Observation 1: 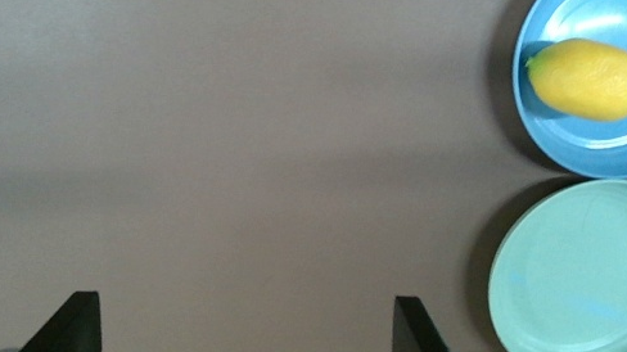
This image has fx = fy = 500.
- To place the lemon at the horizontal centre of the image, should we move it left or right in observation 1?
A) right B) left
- B
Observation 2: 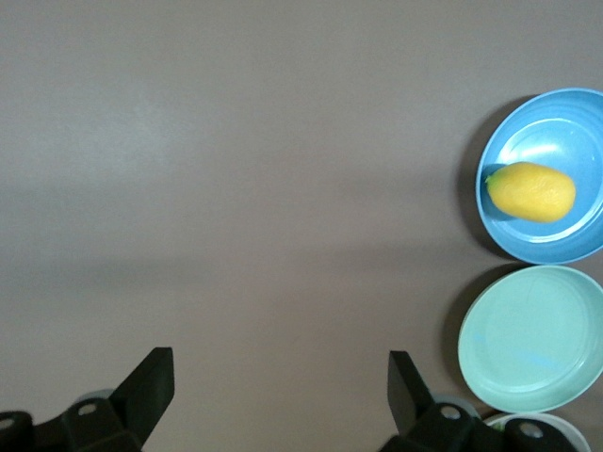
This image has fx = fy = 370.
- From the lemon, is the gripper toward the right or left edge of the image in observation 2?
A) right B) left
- B
